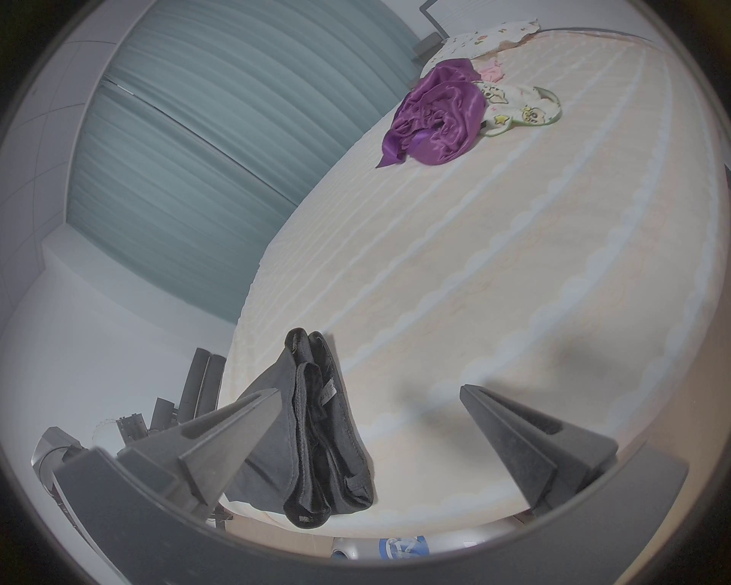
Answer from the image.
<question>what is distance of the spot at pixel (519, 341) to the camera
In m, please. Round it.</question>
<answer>It's roughly 0.11 meters from the lens.</answer>
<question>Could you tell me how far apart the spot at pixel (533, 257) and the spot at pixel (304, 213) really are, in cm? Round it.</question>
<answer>approx 94 centimeters</answer>
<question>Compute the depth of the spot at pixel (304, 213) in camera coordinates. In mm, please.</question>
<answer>Depth: 889 millimeters.</answer>
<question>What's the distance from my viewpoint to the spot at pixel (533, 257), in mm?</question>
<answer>Its depth is about 122 millimeters.</answer>
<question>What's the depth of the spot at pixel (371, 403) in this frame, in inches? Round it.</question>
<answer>Roughly 6 inches.</answer>
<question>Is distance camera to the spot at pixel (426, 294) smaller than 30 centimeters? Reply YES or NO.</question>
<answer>YES</answer>
